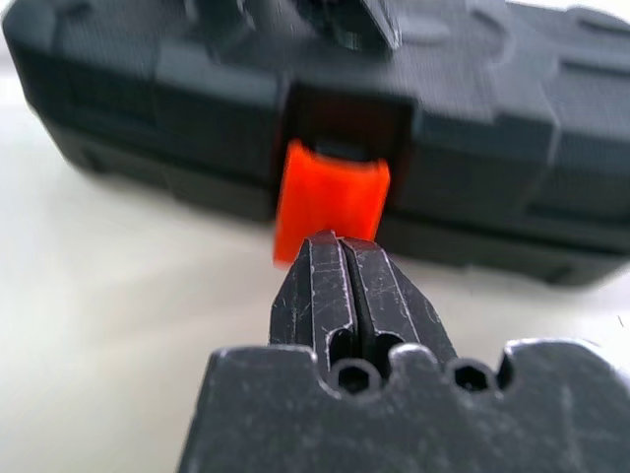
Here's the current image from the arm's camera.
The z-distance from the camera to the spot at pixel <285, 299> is 71 mm.
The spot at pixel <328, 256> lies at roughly 81 mm from the camera.
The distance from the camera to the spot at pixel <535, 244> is 129 mm.
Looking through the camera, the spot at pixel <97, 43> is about 115 mm away.
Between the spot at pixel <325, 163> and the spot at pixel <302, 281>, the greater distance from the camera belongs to the spot at pixel <325, 163>.
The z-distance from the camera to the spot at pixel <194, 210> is 156 mm.
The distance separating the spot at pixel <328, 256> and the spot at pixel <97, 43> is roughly 97 mm.
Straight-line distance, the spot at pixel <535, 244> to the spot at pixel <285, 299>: 98 mm.
